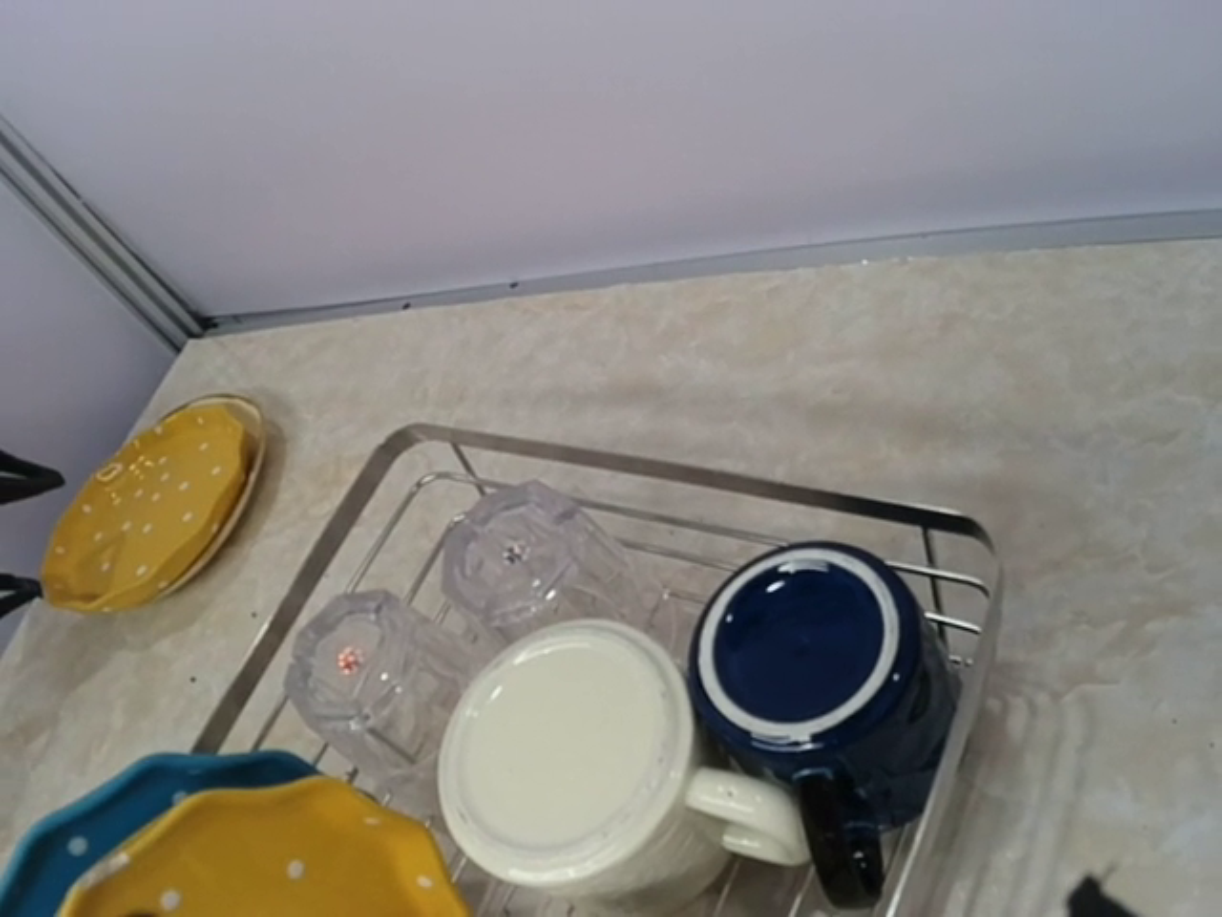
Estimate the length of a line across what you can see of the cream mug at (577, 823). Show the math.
Real size: about 8.3 cm
Opposite edges: (511, 882), (693, 722)
Apparent size = sqrt((693 - 511)^2 + (882 - 722)^2) = 242 px
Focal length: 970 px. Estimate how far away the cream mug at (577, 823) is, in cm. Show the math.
Distance = focal length * real size / apparent size = 970 * 8.3 / 242 = 33.3 cm
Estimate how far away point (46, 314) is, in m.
0.815
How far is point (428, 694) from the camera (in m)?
0.395
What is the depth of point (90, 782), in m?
0.592
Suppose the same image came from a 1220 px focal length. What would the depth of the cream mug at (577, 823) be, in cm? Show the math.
Distance = focal length * real size / apparent size = 1220 * 8.3 / 242 = 41.8 cm
